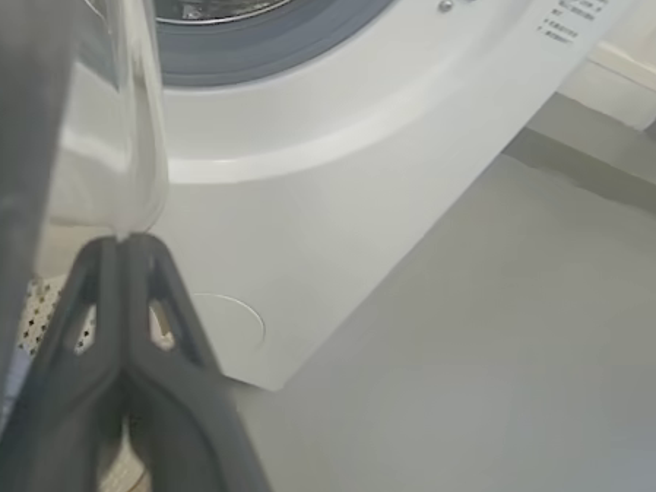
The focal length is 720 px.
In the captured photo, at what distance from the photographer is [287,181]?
55.7cm

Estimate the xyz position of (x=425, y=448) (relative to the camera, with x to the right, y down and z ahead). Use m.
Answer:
(0.095, 0.213, 0.863)

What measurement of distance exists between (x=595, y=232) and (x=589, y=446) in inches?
20.82

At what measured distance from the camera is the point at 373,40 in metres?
0.495

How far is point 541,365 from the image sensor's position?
1084 mm

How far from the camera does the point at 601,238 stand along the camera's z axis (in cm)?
144.5

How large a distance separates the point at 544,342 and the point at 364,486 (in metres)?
0.440

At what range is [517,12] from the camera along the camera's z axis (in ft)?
1.572

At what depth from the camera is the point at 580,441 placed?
1.015 m

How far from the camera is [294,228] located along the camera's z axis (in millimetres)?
583

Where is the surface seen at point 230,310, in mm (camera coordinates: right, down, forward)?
(-85, 57, 639)

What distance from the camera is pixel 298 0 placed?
0.496 meters

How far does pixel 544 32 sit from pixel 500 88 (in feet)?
0.148

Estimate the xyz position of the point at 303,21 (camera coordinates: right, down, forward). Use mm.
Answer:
(-15, -155, 499)

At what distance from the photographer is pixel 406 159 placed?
0.548 metres
